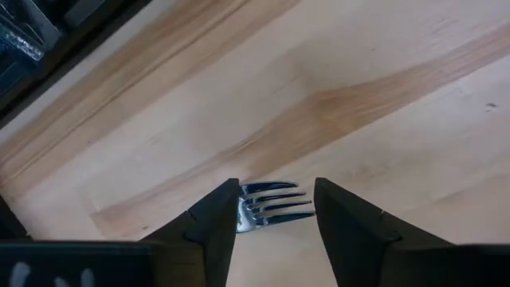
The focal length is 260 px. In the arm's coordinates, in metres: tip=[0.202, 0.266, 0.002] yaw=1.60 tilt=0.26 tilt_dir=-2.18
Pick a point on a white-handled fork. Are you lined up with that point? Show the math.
White-handled fork: at (267, 204)
Where the gripper would land: (283, 182)
Offset right in the picture ≈ -0.007 m
Offset up in the picture ≈ -0.012 m
Picture right, in the arm's axes = (cos(yaw), sin(yaw)) = (cos(1.60), sin(1.60)) = (-0.029, 1.000)
Picture up, in the arm's axes = (-sin(yaw), cos(yaw)) = (-1.000, -0.029)
Move = offset right × picture right + offset up × picture up = -0.007 × (-0.029, 1.000) + (-0.012) × (-1.000, -0.029) = (0.012, -0.007) m
Target = tip + move = (0.202, 0.266) + (0.012, -0.007) = (0.214, 0.259) m
Length of the move = √(0.012² + (-0.007)²) = 0.014 m
Lined up (within 0.02 m)? 0.014 < 0.02, so yes
